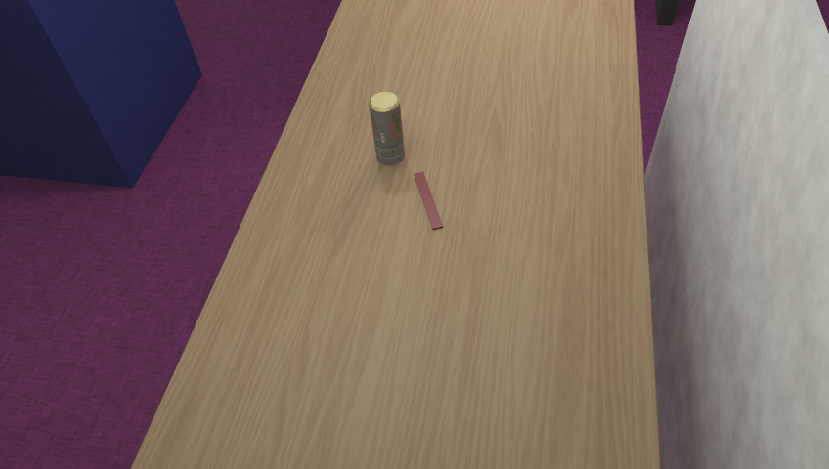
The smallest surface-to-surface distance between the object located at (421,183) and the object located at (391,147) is 39 mm.
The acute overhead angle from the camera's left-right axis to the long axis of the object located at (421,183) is 76°.
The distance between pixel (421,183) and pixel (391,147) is 84 mm.
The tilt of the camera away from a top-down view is 40°.
